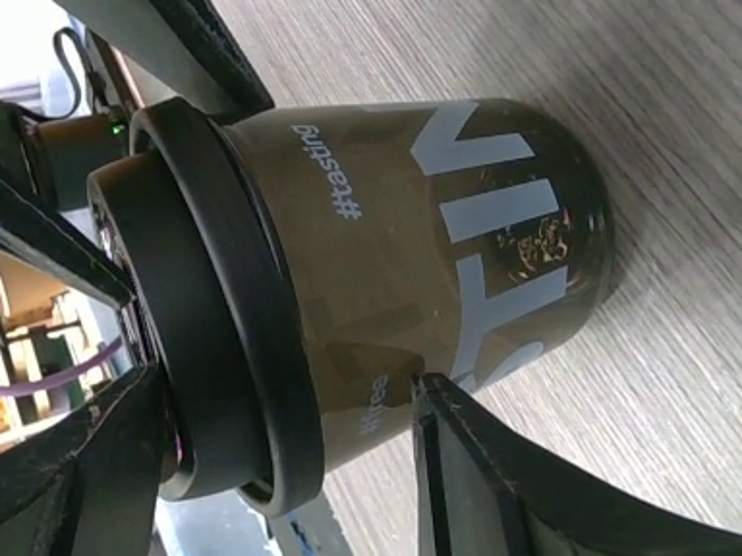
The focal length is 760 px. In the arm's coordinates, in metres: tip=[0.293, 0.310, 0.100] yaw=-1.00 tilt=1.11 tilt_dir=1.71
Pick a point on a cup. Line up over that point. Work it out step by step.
Cup: pixel (428, 238)
Going straight down, the gripper lands at: (590, 294)
Gap right in the picture ≈ 0.008 m, ignoring height (the point only appears left of the landing spot because of the viewpoint)
Gap up in the picture ≈ 0.029 m
Picture right, in the arm's axes = (cos(yaw), sin(yaw)) = (cos(-1.00), sin(-1.00)) = (0.540, -0.841)
Picture up, in the arm's axes = (-sin(yaw), cos(yaw)) = (0.841, 0.540)
Move = gap right × picture right + gap up × picture up = 0.008 × (0.540, -0.841) + 0.029 × (0.841, 0.540) = (0.029, 0.009) m
New position = tip + move = (0.293, 0.310) + (0.029, 0.009) = (0.322, 0.319) m
Length of the move = √(0.029² + 0.009²) = 0.030 m
Lined up before the move (within 0.02 m)? 0.030 ≥ 0.02, so no
